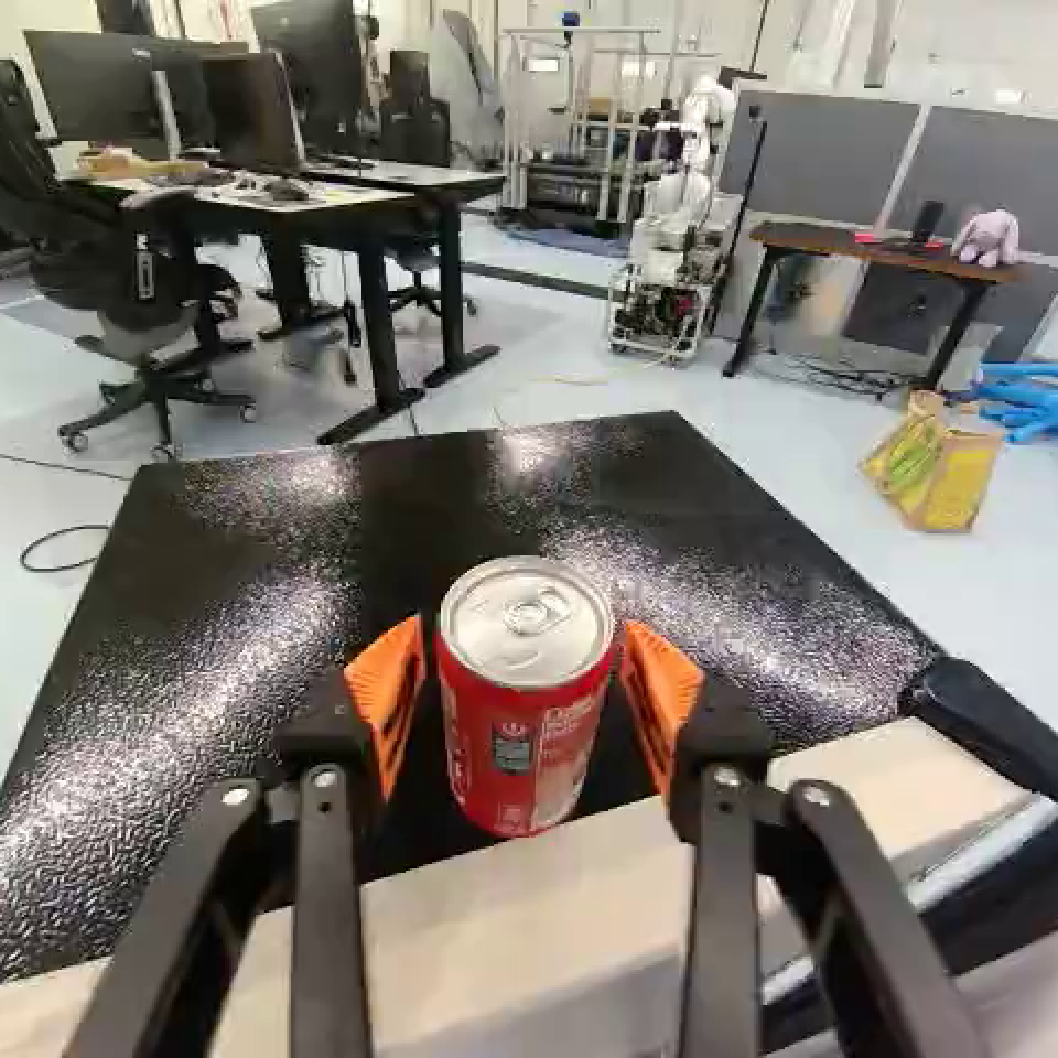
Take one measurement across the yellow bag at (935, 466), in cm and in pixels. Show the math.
Actual size ≈ 38.4 cm
Edge pixels: (885, 439), (984, 492)
Size in the image = sqrt((984 - 885)^2 + (492 - 439)^2) = 112 px
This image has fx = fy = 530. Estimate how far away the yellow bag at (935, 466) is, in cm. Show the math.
Depth = focal length * actual size / size in the image = 530 * 38.4 / 112 = 181.7 cm
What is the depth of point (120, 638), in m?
0.28
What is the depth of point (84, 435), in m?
1.87
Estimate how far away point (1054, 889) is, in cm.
23.5
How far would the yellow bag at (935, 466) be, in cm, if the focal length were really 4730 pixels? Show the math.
Depth = focal length * actual size / size in the image = 4730 * 38.4 / 112 = 1621.7 cm
